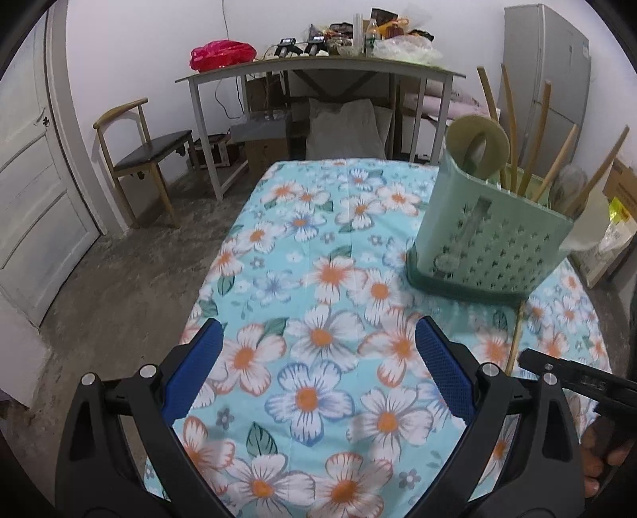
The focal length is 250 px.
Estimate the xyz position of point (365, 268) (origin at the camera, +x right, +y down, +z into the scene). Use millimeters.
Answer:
(49, 16, 260)

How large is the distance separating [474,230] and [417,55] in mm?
938

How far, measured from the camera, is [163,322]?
0.748 metres

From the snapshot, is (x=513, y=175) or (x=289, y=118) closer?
(x=513, y=175)

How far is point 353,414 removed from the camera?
15.9 centimetres

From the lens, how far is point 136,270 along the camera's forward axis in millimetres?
923

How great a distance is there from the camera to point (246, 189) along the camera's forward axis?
4.492ft

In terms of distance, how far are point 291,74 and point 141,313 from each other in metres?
1.920

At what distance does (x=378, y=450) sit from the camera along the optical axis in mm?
137

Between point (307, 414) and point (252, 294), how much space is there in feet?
0.440

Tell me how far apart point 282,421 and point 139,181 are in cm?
158.2

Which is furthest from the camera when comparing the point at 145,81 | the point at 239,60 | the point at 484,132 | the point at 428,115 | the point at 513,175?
the point at 428,115

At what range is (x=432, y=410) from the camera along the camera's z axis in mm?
156

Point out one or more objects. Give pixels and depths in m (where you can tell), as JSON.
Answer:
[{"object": "grey fridge", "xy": [550, 75]}, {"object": "wooden chair", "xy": [147, 152], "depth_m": 0.925}, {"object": "floral tablecloth", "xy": [318, 319], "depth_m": 0.214}, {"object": "cluttered desk", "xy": [317, 64], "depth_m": 0.719}, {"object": "white door", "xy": [32, 179]}, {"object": "pale green perforated utensil holder", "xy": [489, 243], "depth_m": 0.179}]

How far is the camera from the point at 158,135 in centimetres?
119.5

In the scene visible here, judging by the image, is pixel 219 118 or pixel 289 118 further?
pixel 219 118

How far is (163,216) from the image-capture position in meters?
1.213

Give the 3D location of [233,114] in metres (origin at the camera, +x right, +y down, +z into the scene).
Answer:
(-0.723, -1.161, 1.717)
